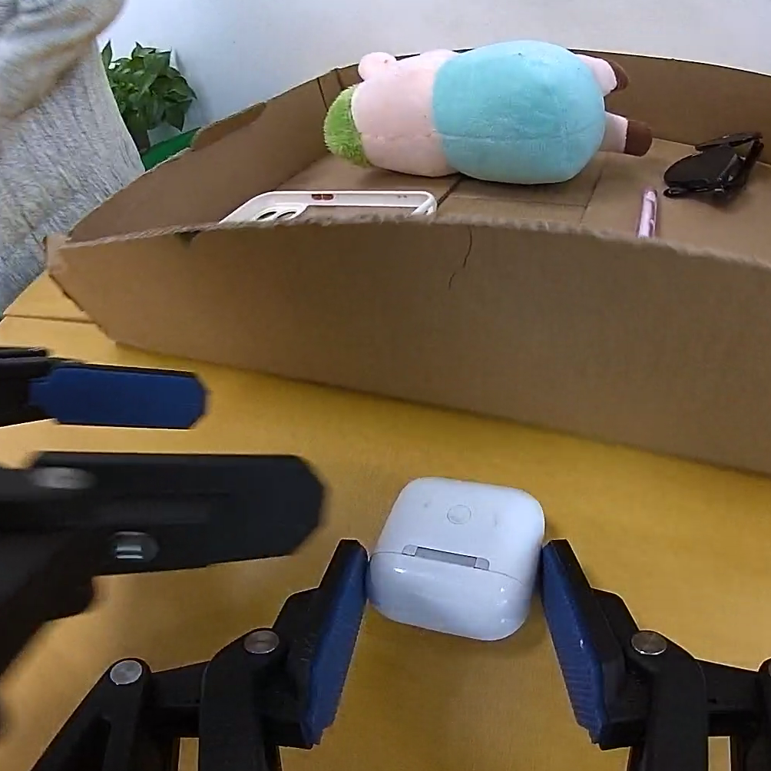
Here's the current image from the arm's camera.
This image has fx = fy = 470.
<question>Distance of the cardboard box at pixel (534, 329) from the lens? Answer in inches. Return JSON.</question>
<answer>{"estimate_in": 4.4}</answer>
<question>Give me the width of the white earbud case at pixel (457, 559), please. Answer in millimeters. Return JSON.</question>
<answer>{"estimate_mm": 39}</answer>
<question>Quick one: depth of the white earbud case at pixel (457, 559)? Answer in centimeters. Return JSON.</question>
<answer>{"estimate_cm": 10.7}</answer>
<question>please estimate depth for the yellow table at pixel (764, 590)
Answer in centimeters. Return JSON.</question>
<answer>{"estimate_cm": 10.9}</answer>
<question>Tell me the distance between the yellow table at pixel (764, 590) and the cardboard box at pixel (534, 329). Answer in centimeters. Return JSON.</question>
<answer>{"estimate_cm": 10.0}</answer>
